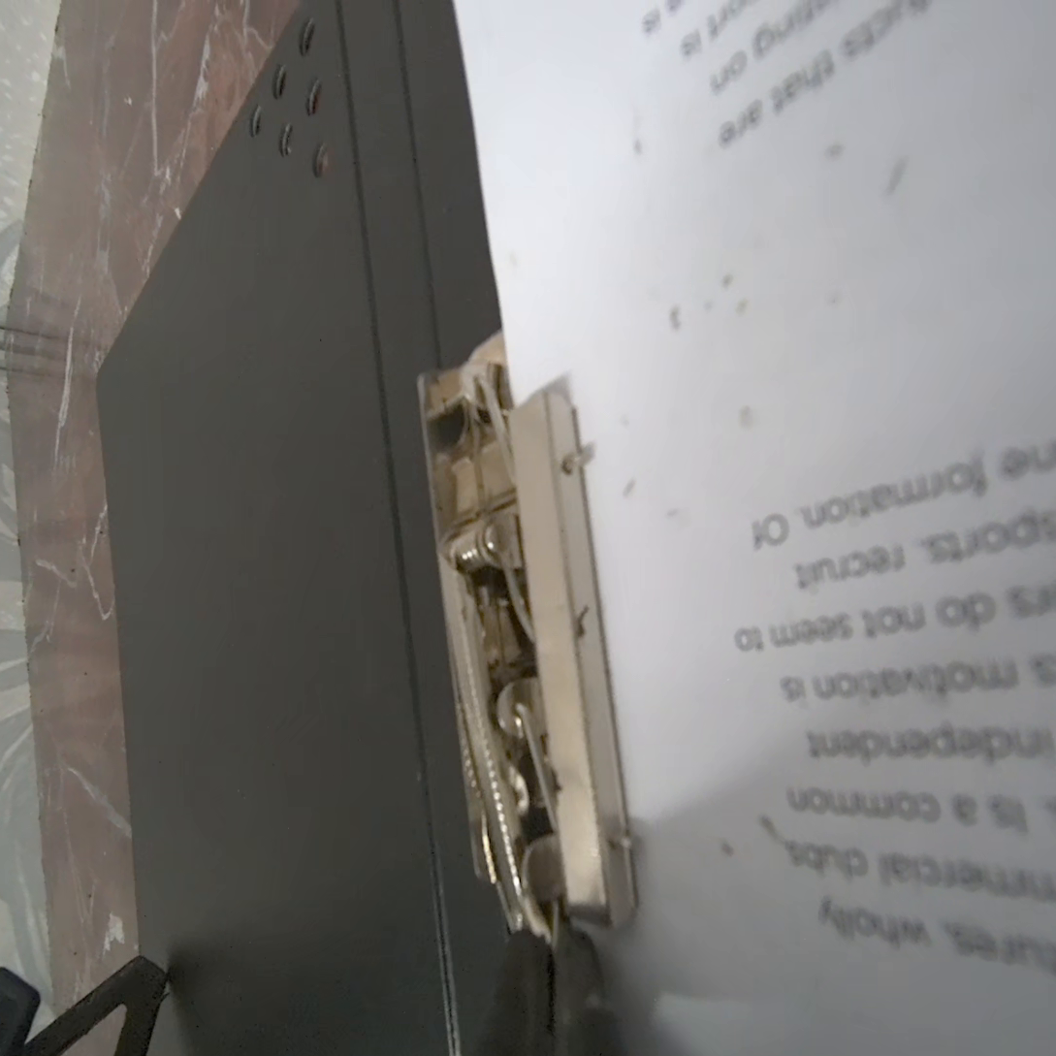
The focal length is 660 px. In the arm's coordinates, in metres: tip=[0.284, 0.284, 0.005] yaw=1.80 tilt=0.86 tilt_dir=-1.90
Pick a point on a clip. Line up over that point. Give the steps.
Clip: at (544, 624)
Where the gripper would land: (555, 949)
Error right in the image ≈ 0.002 m
Error up in the image ≈ 0.046 m
Image right, in the arm's axes = (cos(yaw), sin(yaw)) = (cos(1.80), sin(1.80)) = (-0.227, 0.974)
Image up, in the arm's axes = (-sin(yaw), cos(yaw)) = (-0.974, -0.227)
Move = error right × image right + error up × image up = 0.002 × (-0.227, 0.974) + 0.046 × (-0.974, -0.227) = (-0.045, -0.008) m
New position = tip + move = (0.284, 0.284) + (-0.045, -0.008) = (0.239, 0.276) m
Length of the move = √((-0.045)² + (-0.008)²) = 0.046 m
Already lined up (within 0.02 m)? 0.046 ≥ 0.02, so no
